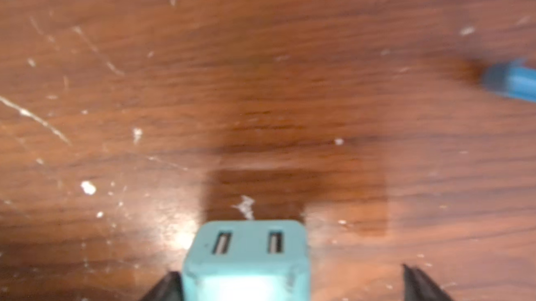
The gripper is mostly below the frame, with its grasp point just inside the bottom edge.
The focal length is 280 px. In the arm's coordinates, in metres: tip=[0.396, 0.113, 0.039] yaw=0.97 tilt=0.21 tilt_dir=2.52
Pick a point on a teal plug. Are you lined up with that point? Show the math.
Teal plug: at (246, 268)
Where the gripper would land: (292, 290)
Error right in the image ~ -0.014 m
Error up in the image ~ 0.018 m
Image right, in the arm's axes = (cos(yaw), sin(yaw)) = (cos(0.97), sin(0.97)) = (0.565, 0.825)
Image up, in the arm's axes = (-sin(yaw), cos(yaw)) = (-0.825, 0.565)
Move = error right * image right + error up * image up = -0.014 * (0.565, 0.825) + 0.018 * (-0.825, 0.565) = (-0.023, -0.001) m
Target = tip + move = (0.396, 0.113) + (-0.023, -0.001) = (0.373, 0.112) m
Length of the move = sqrt((-0.023)**2 + (-0.001)**2) = 0.023 m
Lined up (within 0.02 m)? 0.023 >= 0.02, so no
